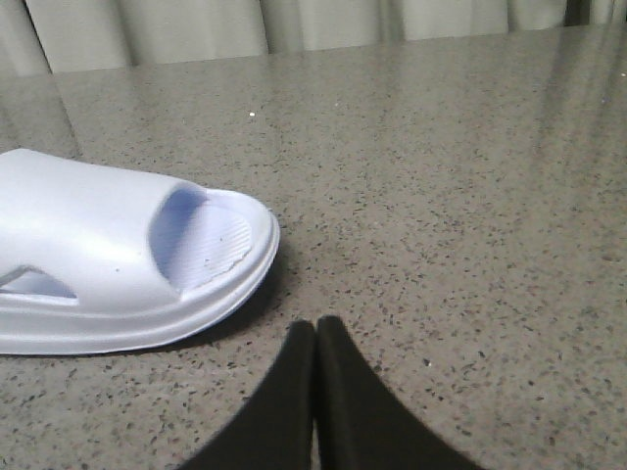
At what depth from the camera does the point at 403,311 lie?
198 mm

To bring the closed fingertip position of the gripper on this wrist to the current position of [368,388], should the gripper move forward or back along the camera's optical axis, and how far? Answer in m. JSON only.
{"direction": "back", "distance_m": 0.036}

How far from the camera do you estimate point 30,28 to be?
0.560 metres

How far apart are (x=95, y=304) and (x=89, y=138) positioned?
0.259 metres

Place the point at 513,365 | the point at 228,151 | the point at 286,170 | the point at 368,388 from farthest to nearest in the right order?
the point at 228,151 → the point at 286,170 → the point at 513,365 → the point at 368,388

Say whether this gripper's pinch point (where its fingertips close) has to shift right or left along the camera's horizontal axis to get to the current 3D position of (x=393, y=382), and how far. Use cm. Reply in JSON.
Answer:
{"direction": "right", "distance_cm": 2.6}

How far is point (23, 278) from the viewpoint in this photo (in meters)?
0.183

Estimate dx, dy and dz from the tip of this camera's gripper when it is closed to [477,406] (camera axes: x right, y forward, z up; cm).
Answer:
(5.2, 4.2, -2.8)

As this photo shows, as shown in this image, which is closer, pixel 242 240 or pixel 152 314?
pixel 152 314

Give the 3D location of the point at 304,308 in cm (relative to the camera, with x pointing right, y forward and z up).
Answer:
(-0.6, 20.4, -3.6)

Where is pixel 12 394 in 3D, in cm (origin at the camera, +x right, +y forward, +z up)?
(-11.3, 18.0, -6.3)

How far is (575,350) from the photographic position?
0.176 m

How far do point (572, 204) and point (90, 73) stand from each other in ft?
1.755

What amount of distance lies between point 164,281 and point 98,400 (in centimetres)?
4.8

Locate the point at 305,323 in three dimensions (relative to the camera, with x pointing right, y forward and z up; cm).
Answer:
(-0.3, 11.0, -2.3)

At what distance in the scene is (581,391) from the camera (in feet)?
0.528

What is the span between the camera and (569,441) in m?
0.147

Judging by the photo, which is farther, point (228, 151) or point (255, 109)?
point (255, 109)

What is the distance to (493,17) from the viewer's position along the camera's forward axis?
59.5 cm

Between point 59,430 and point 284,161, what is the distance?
8.28 inches

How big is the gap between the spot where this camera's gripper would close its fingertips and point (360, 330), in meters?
0.077

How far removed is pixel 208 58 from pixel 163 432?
1.681ft

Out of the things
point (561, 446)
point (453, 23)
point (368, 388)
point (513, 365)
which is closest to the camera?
point (368, 388)

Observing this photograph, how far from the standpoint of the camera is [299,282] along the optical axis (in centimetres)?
21.9

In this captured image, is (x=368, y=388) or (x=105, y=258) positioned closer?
(x=368, y=388)

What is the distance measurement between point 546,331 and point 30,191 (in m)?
0.211

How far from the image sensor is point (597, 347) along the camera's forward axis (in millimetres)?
176
